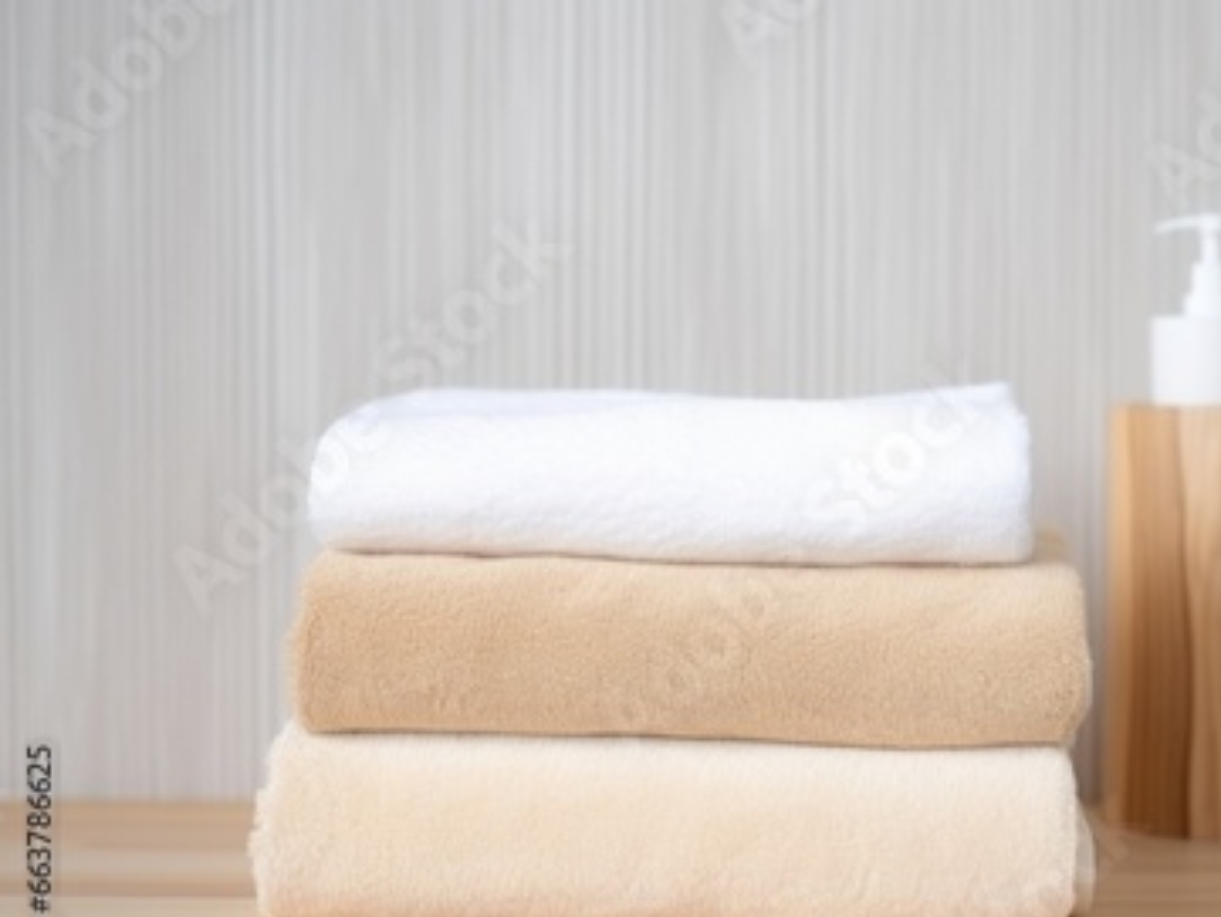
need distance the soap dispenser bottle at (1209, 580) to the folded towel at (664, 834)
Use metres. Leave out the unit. 0.27
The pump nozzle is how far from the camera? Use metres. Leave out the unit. 1.38
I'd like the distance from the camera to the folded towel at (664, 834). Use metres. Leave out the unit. 1.21
